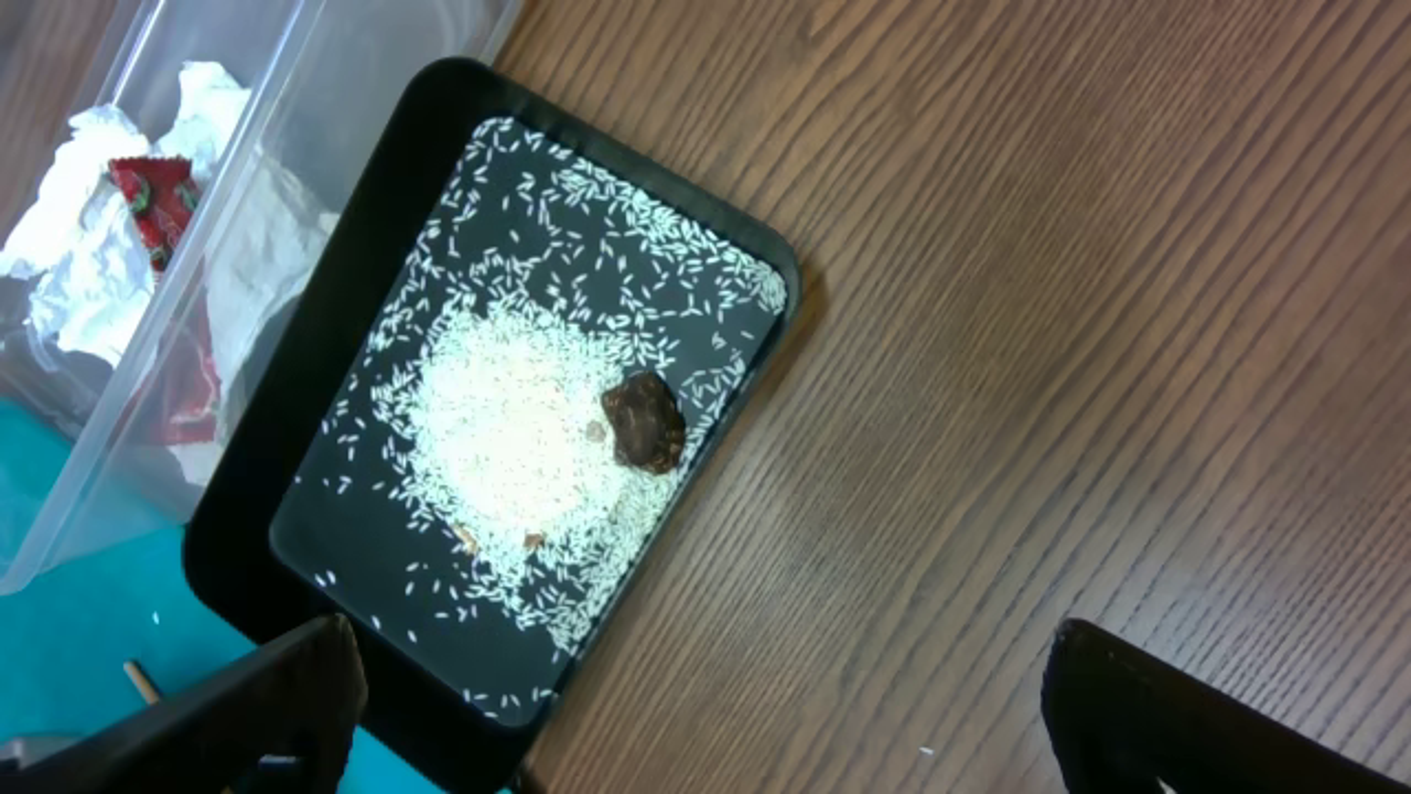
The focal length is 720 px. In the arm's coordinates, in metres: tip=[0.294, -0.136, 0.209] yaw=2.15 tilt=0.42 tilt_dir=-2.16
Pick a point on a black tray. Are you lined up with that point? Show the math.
Black tray: at (457, 746)
Going straight down, the gripper lands at: (789, 453)
Gap right in the picture ≈ -0.148 m
Gap up in the picture ≈ -0.137 m
Picture right, in the arm's axes = (cos(yaw), sin(yaw)) = (cos(2.15), sin(2.15)) = (-0.547, 0.837)
Picture up, in the arm's axes = (-sin(yaw), cos(yaw)) = (-0.837, -0.547)
Move = gap right × picture right + gap up × picture up = -0.148 × (-0.547, 0.837) + (-0.137) × (-0.837, -0.547) = (0.196, -0.049) m
Target = tip + move = (0.294, -0.136) + (0.196, -0.049) = (0.490, -0.185) m
Distance to move = √(0.196² + (-0.049)²) = 0.202 m
Lined up (within 0.02 m)? 0.202 ≥ 0.02, so no
